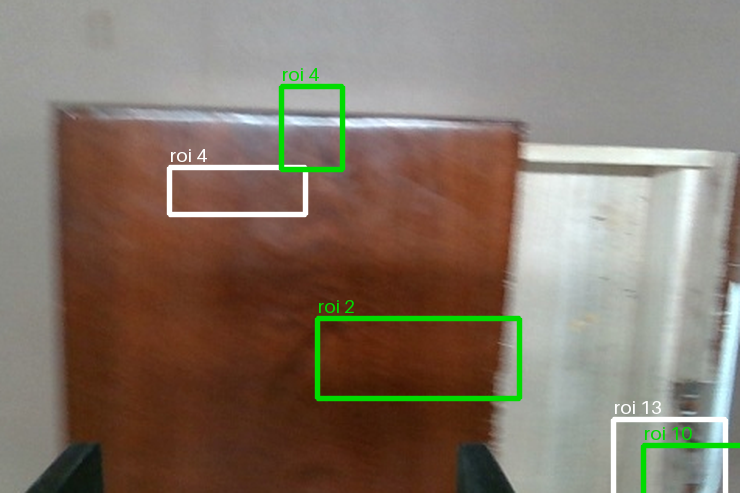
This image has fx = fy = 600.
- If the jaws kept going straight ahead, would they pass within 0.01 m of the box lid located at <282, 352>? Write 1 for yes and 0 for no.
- 0
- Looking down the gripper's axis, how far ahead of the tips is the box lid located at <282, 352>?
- 0.178 m
